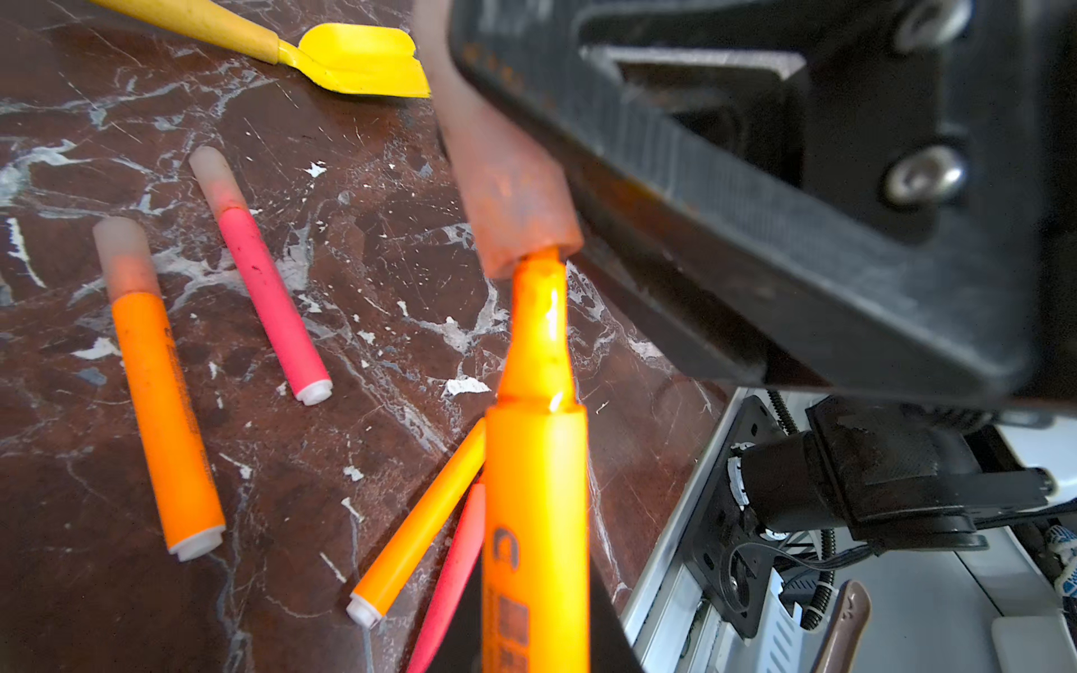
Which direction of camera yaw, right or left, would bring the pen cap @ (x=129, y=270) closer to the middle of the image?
Left
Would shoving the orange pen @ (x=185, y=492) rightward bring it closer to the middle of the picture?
Yes
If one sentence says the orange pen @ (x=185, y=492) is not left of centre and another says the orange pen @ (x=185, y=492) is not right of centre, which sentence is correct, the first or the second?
The second
